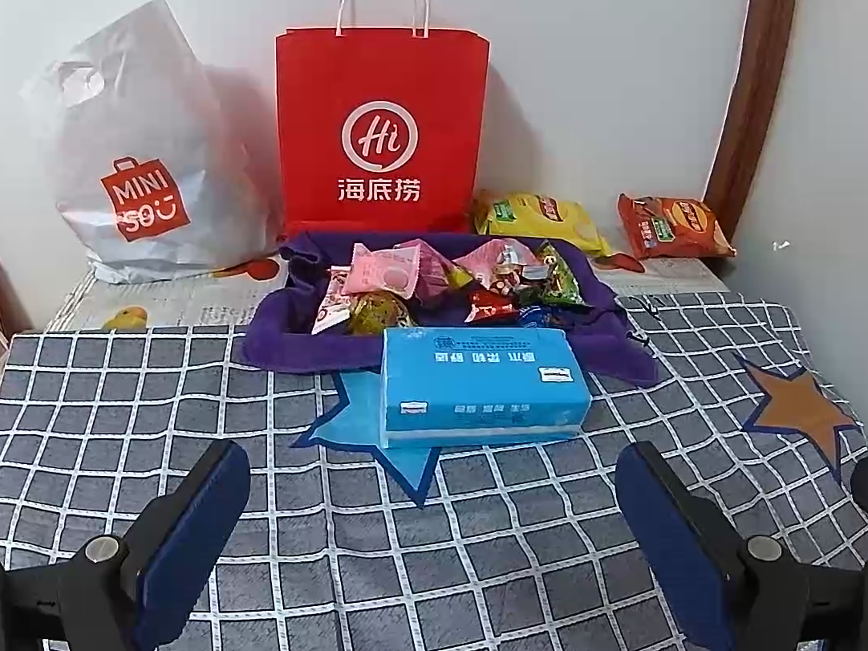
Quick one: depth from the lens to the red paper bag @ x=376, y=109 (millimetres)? From the lens, the red paper bag @ x=376, y=109 is about 506 millimetres away.
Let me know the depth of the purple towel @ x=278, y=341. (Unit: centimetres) From where the picture was taken, the purple towel @ x=278, y=341 is about 41.4 centimetres away.
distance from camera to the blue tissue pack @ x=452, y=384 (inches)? From the viewpoint of this photo, the blue tissue pack @ x=452, y=384 is 14.0 inches away.
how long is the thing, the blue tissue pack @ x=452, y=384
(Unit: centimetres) Taking its longest dimension, the blue tissue pack @ x=452, y=384 measures about 15.4 centimetres.
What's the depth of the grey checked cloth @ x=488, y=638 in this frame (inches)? Looking through the camera, the grey checked cloth @ x=488, y=638 is about 9.9 inches away.
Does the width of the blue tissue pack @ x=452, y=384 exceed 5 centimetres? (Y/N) Y
